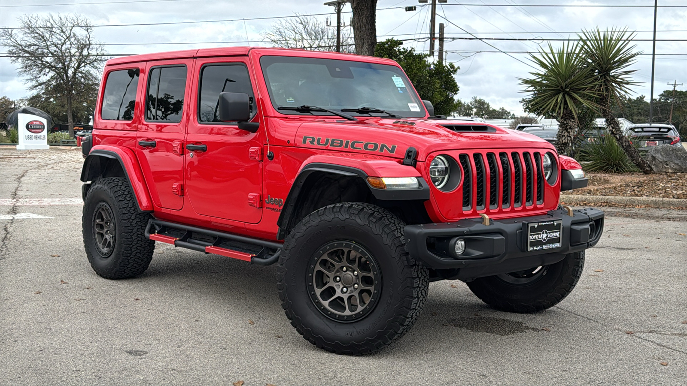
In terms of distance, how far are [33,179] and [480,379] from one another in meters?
15.6

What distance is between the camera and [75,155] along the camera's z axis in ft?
90.8

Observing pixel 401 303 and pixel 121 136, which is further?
pixel 121 136

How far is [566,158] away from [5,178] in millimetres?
15562

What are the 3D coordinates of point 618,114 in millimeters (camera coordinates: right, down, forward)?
(21394, -6120, 51438)

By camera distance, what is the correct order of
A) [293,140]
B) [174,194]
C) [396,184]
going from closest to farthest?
[396,184] < [293,140] < [174,194]

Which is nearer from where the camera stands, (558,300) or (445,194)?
(445,194)

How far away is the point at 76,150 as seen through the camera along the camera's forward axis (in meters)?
31.5

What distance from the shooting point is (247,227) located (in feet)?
16.7

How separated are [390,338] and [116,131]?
3.77 metres

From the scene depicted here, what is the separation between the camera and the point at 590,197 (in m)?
12.3

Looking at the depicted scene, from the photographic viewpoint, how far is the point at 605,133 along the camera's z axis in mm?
16641

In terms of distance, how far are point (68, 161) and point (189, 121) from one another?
1988 centimetres

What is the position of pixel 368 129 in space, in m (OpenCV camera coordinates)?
(0.17, -0.42, 4.40)

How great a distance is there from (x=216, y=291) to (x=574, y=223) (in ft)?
10.4

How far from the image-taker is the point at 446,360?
4191 mm

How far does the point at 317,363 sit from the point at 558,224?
5.88 ft

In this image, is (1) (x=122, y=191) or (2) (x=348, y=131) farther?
(1) (x=122, y=191)

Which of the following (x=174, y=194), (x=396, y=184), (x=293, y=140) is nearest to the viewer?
(x=396, y=184)

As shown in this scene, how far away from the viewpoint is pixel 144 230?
20.4 feet

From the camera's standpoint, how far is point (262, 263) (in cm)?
489

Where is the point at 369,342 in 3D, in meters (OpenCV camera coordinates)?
(0.16, 0.93, 4.13)

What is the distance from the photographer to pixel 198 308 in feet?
17.7
